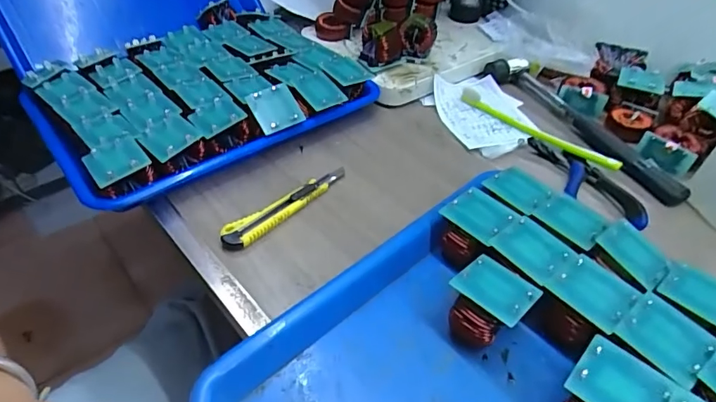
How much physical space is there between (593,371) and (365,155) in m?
0.298

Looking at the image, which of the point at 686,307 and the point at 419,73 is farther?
the point at 419,73

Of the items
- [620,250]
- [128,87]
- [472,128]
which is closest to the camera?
[620,250]

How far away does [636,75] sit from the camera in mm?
567

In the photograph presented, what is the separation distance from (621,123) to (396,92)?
247 mm

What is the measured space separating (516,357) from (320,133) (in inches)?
11.86

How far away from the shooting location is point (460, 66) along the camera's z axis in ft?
1.981

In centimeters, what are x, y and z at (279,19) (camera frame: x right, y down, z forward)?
(-10.5, -24.0, 61.3)

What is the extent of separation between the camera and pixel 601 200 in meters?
0.472

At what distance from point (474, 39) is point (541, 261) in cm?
41.5

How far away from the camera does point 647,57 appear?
627 mm

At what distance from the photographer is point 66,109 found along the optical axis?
43.2 cm

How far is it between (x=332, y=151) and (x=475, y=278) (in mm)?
234

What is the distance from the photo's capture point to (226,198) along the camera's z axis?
0.434m

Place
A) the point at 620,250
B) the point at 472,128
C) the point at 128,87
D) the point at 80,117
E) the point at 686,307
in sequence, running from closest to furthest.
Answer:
1. the point at 686,307
2. the point at 620,250
3. the point at 80,117
4. the point at 128,87
5. the point at 472,128

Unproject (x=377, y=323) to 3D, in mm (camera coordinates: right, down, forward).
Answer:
(14, 90, 341)

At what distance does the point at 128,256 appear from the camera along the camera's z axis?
1477 millimetres

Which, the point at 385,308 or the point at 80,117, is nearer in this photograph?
the point at 385,308

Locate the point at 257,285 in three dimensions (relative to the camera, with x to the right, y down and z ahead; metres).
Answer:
(-0.080, 0.066, 0.361)

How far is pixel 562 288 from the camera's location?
0.324 m

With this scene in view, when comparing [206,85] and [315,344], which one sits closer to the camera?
[315,344]

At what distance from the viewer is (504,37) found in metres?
0.640

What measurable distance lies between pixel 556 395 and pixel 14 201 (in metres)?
1.591
